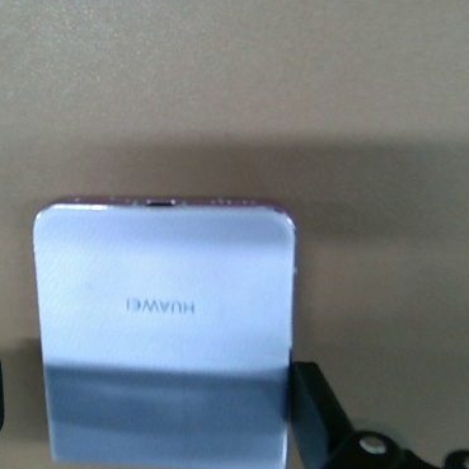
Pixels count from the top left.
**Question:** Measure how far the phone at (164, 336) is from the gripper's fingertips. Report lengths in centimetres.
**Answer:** about 3 centimetres

